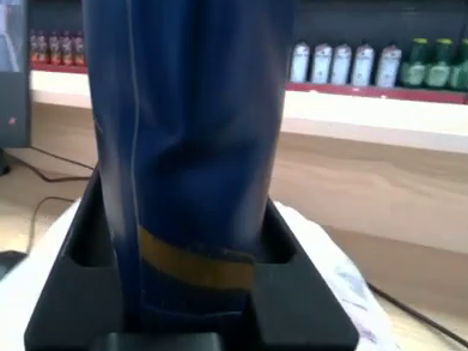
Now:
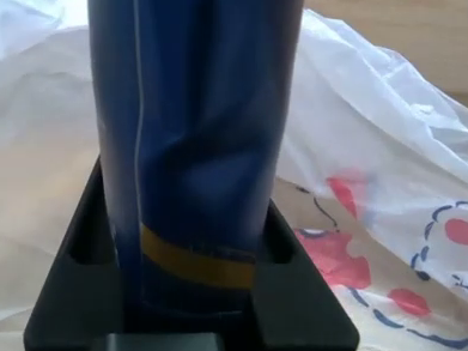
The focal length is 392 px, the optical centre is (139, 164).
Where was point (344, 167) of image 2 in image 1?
hidden
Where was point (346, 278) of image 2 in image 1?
hidden
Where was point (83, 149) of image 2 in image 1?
hidden
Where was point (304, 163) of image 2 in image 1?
hidden
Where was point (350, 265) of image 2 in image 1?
hidden
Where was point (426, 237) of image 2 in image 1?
hidden
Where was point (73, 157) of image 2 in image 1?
hidden
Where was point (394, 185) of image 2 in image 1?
hidden
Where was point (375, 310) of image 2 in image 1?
out of view
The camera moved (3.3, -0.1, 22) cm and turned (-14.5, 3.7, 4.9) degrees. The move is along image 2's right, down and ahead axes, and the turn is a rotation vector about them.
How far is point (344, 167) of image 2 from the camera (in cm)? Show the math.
In image 1: hidden, so can't triangulate
Estimated depth: about 18.7 cm
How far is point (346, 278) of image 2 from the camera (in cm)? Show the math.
In image 1: hidden, so can't triangulate
Estimated depth: about 18.0 cm
